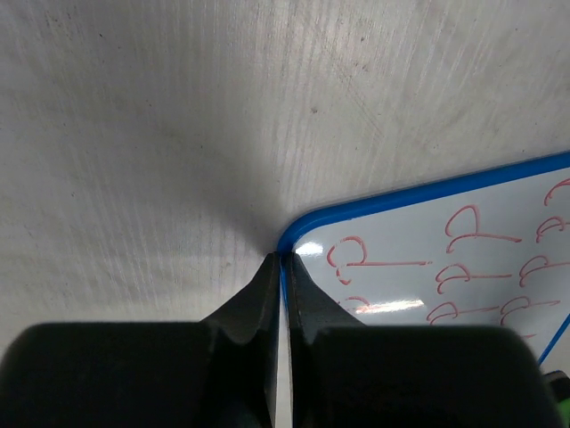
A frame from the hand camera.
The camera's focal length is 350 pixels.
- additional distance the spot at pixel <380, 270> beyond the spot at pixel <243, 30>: 3.0 inches
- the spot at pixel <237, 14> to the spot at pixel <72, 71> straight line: 1.9 inches
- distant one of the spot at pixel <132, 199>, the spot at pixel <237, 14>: The spot at pixel <132, 199>
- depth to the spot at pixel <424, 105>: 5.0 inches
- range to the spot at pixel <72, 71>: 3.8 inches
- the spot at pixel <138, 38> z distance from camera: 3.7 inches
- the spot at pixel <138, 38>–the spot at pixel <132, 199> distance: 2.1 inches
